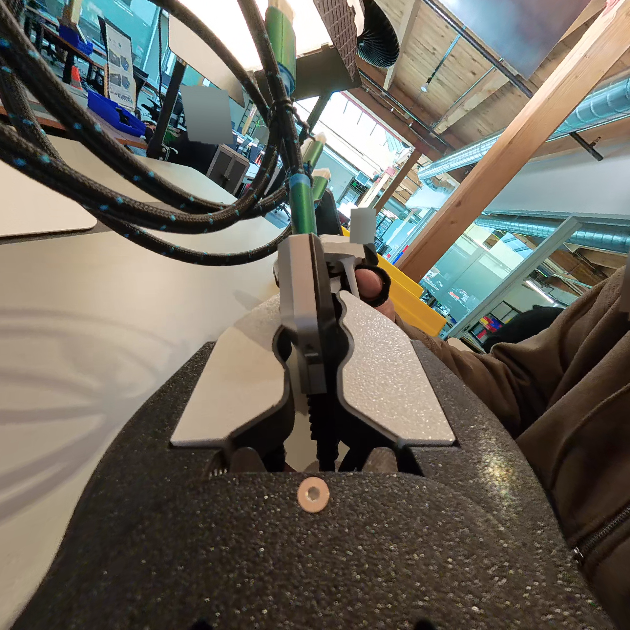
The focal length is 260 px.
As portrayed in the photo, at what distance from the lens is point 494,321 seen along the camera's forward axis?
390.9 centimetres

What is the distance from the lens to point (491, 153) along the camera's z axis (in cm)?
155.5

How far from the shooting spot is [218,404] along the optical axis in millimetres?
71

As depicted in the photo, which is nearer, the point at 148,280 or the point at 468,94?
the point at 148,280

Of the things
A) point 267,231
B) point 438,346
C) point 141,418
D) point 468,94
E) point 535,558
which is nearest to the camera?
point 535,558

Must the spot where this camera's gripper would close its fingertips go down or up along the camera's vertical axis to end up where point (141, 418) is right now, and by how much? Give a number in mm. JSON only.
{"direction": "down", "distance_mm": 36}

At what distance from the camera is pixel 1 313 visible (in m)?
0.148

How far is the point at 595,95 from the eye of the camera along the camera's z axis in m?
1.712

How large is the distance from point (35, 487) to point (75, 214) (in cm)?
24.2

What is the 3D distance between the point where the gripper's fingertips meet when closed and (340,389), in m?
0.075

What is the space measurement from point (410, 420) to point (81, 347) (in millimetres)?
189

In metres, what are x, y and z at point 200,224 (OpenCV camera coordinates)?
(-0.037, -0.029, 0.085)

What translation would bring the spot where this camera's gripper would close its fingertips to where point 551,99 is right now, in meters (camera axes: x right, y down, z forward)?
(1.231, -1.111, 1.231)

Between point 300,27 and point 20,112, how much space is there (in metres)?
0.583

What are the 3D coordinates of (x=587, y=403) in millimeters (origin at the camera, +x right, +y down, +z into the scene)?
(262, 85, 255)

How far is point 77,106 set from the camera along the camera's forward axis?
61 mm

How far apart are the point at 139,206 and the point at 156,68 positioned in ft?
20.943

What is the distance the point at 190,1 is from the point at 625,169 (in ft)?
11.742

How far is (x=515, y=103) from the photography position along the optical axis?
10.839ft

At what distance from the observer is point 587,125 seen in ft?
6.143

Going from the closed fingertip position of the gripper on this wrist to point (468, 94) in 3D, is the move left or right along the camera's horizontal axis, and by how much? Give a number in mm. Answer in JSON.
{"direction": "right", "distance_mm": 2129}

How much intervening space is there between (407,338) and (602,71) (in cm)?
221.7

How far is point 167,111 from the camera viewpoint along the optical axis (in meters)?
0.546

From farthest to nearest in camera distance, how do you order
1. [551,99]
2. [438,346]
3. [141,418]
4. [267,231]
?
[551,99] → [267,231] → [438,346] → [141,418]

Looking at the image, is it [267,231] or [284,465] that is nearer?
[284,465]

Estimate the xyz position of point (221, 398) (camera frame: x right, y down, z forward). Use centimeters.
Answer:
(-2.6, 2.3, 7.3)
